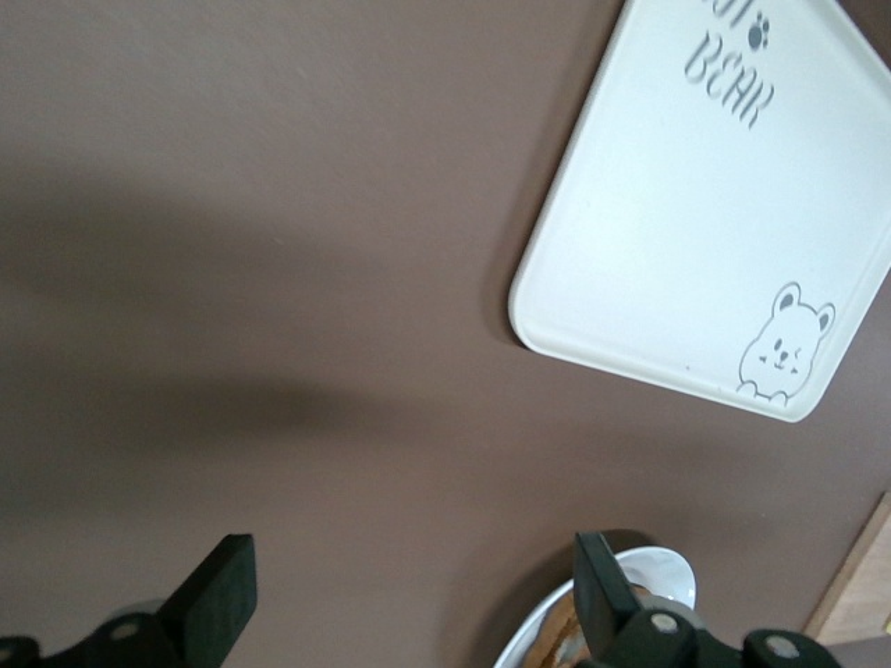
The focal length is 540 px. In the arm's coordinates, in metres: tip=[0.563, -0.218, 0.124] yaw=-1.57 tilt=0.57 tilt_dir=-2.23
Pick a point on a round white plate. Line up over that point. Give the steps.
Round white plate: at (657, 569)
Going straight down, the gripper lands at: (314, 376)
Error right in the image ≈ 0.239 m
Error up in the image ≈ -0.221 m
Image right, in the arm's axes = (cos(yaw), sin(yaw)) = (cos(-1.57), sin(-1.57)) = (0.001, -1.000)
Image up, in the arm's axes = (-sin(yaw), cos(yaw)) = (1.000, 0.001)
Move = error right × image right + error up × image up = 0.239 × (0.001, -1.000) + (-0.221) × (1.000, 0.001) = (-0.221, -0.239) m
Target = tip + move = (0.563, -0.218) + (-0.221, -0.239) = (0.342, -0.457) m
Distance to move = √((-0.221)² + (-0.239)²) = 0.326 m
Lined up already (within 0.02 m)? 0.326 ≥ 0.02, so no
